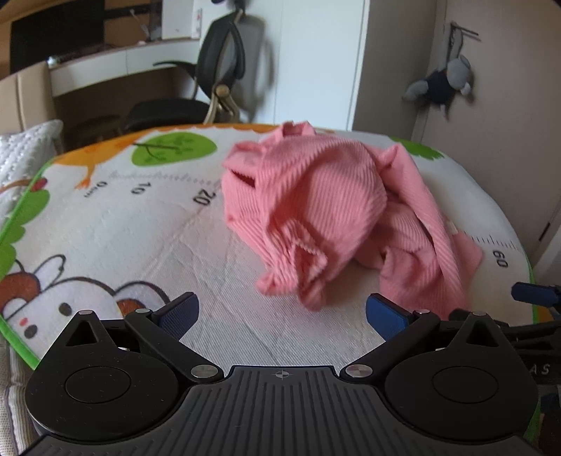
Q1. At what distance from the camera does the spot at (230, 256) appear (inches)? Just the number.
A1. 10.2

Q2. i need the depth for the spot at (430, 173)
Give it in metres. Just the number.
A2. 0.454

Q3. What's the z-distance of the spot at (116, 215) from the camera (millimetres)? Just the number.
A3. 299

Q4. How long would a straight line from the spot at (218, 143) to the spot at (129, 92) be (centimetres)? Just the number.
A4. 156.3

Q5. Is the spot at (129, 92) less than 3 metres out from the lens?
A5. yes

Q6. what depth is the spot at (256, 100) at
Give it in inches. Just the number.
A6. 43.1

